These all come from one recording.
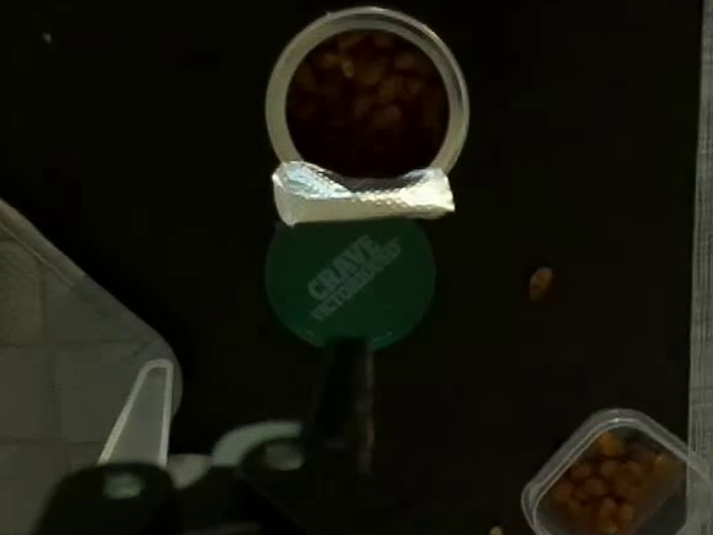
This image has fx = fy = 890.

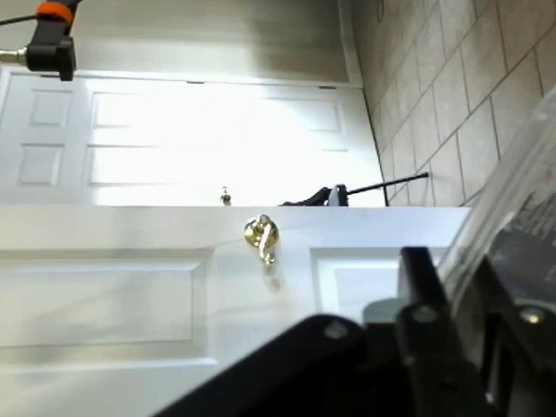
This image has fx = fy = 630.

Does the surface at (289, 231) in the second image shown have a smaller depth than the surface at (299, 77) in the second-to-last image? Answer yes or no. No
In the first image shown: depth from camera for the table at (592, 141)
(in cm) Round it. 44 cm
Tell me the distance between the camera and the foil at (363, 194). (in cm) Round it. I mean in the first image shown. 37 cm
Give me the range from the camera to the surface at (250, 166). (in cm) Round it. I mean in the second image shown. 369 cm
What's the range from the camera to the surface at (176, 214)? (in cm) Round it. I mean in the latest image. 125 cm
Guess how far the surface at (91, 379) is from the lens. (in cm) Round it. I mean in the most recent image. 104 cm
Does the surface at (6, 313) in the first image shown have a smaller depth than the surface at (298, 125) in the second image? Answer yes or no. Yes
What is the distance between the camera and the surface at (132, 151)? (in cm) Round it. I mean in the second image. 365 cm
